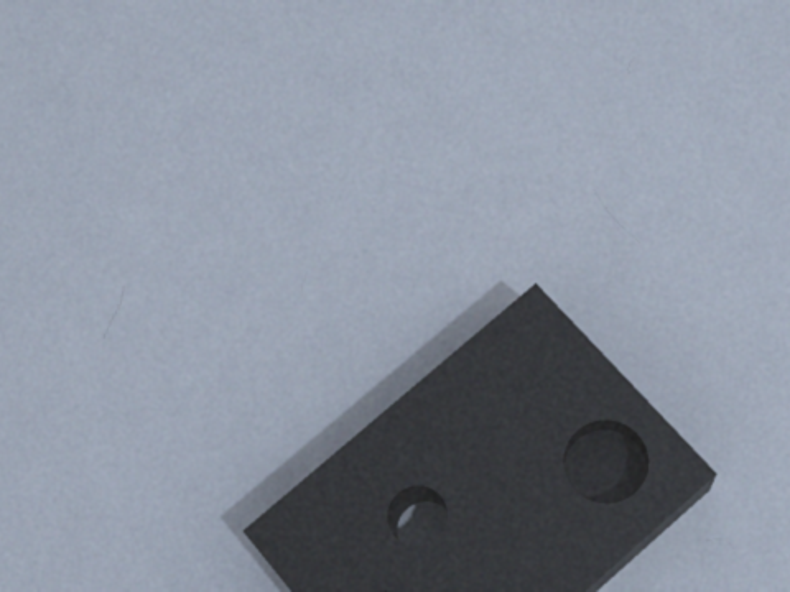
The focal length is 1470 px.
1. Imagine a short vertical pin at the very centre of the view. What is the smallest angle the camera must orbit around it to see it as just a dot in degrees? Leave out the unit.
20
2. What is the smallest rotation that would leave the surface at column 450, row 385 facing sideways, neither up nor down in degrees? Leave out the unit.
90
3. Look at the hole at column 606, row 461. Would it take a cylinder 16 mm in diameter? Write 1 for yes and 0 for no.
1
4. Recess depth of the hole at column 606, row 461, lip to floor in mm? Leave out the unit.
12
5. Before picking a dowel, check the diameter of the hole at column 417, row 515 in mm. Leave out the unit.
17
